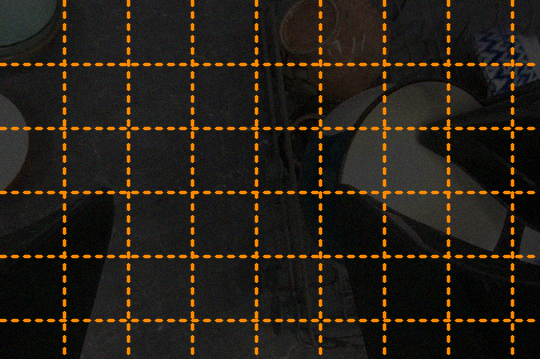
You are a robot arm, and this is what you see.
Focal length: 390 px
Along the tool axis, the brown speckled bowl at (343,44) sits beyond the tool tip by 9.1 inches.
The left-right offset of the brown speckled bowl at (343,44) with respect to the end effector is 4.5 inches right.
